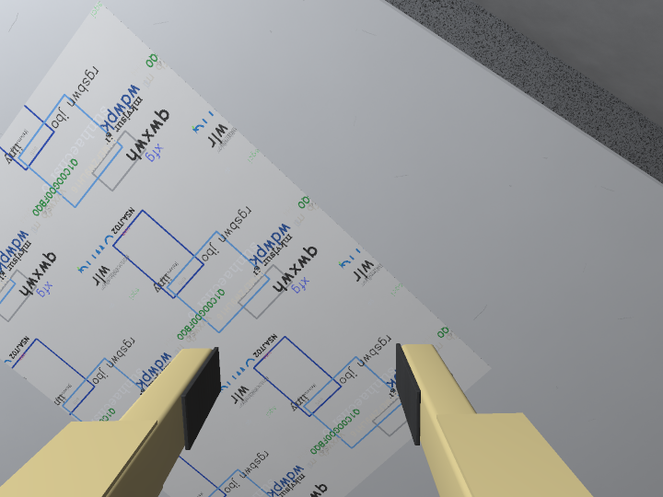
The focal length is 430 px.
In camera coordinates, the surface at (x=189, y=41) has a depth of 22.7 cm.
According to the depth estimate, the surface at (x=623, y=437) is 25.8 cm from the camera.
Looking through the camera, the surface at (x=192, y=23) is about 22.5 cm away.
